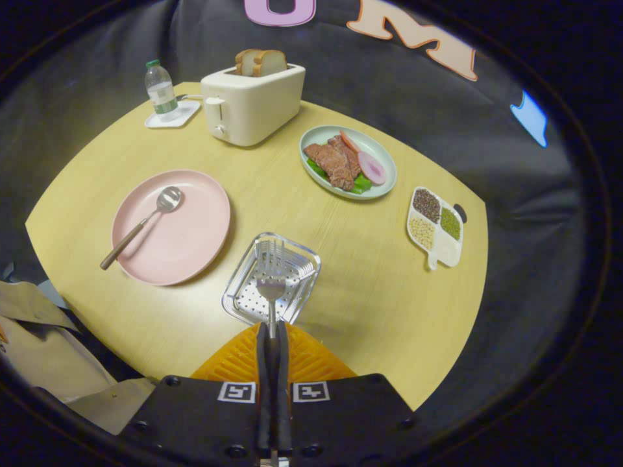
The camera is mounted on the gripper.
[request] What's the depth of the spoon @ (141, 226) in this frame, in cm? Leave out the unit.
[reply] 25.8
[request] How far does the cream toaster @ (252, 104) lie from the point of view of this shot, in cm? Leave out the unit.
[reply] 28.2
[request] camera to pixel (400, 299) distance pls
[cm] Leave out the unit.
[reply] 33.6
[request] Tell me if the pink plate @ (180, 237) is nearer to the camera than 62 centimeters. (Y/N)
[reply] Y
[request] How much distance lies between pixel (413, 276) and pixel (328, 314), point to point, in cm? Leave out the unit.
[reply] 18.2
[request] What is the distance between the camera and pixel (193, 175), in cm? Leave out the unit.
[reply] 31.5
